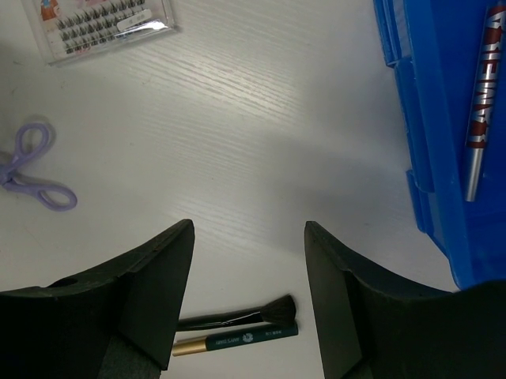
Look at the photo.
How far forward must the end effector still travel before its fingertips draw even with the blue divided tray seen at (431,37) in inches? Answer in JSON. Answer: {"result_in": 2.7}
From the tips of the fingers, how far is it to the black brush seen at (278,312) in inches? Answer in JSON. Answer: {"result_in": 6.6}
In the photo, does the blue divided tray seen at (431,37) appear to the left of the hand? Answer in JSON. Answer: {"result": false}
